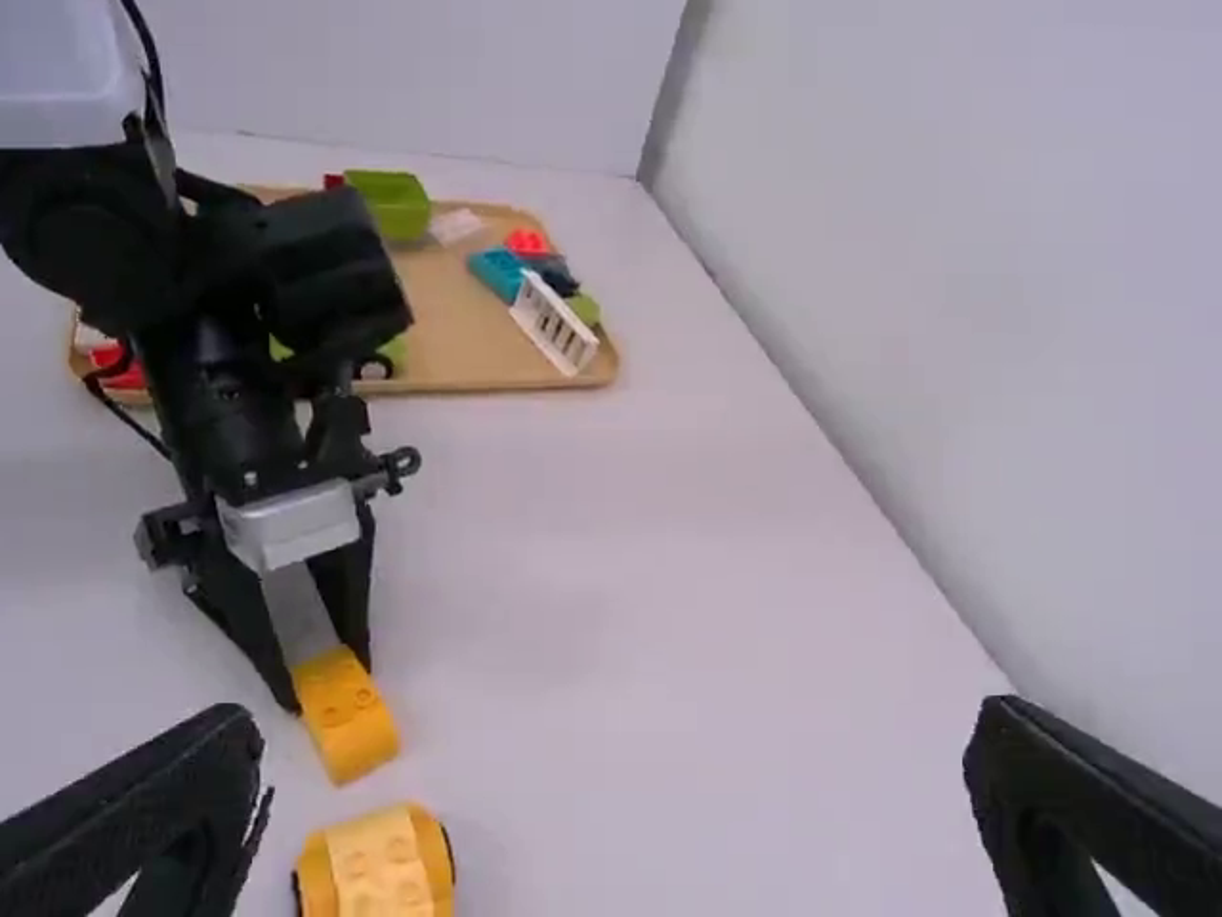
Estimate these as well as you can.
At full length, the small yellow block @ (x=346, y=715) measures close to 2 inches.
